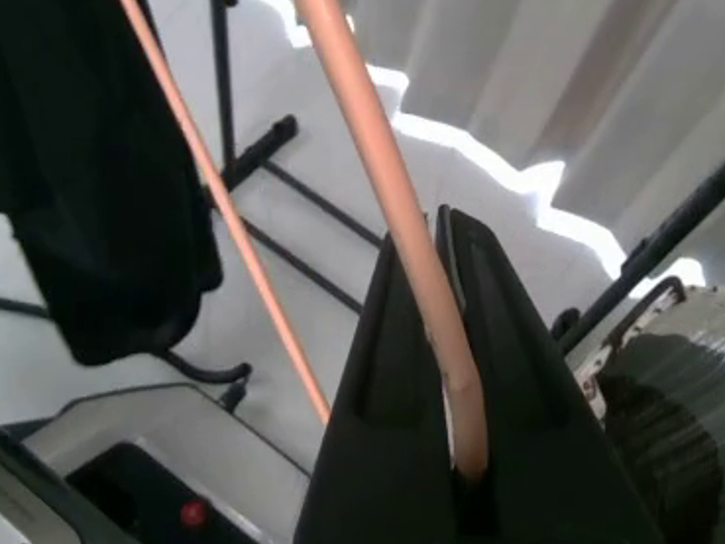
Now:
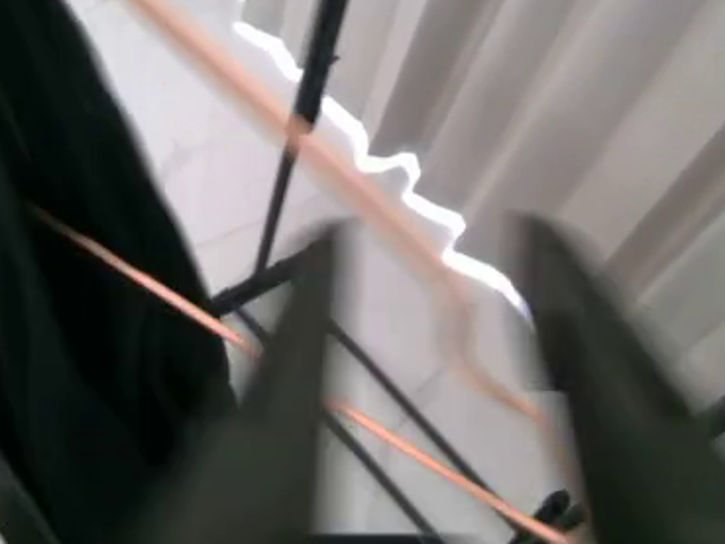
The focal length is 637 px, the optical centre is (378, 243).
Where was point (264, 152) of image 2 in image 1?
[207, 37]
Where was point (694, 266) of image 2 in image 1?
[665, 58]
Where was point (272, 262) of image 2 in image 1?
[241, 150]
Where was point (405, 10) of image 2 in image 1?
out of view
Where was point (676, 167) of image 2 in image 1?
out of view
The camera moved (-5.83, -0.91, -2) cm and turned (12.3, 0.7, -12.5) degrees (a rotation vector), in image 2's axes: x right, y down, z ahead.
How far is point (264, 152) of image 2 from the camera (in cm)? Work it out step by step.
Same point in image 1: (207, 37)
Lens distortion: small
Corrected for the turn = (207, 37) rotated by (-12.3, -0.7, 12.5) degrees = (239, 148)
Disparity in x = 239 - 264 = -25 px
Pixels from centre = 239 - 378 = -139 px
Depth = (focal length * move right - pixels from centre * move ahead) / disparity = (637 * (-5.83) - (-139) * (-2)) / (-25) = (-3713.71 - 278) / (-25) = -3991.71 / (-25) = 159.7 cm
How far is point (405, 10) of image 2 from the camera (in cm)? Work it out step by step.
Same point in image 1: out of view, so can't triangulate
Estimated depth ~ 131.9 cm
